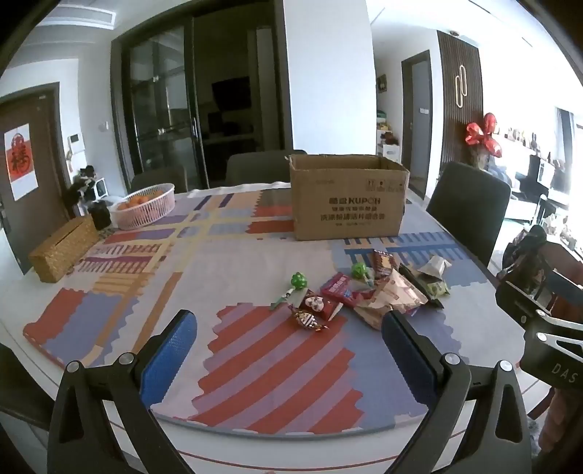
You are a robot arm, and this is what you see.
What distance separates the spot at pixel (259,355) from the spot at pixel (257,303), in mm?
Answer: 88 mm.
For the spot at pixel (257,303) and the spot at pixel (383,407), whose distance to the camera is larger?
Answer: The spot at pixel (257,303).
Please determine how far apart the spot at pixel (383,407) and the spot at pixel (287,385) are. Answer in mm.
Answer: 105 mm.
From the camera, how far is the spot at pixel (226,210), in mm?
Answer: 632 mm.
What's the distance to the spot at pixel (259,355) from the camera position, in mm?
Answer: 242 mm.
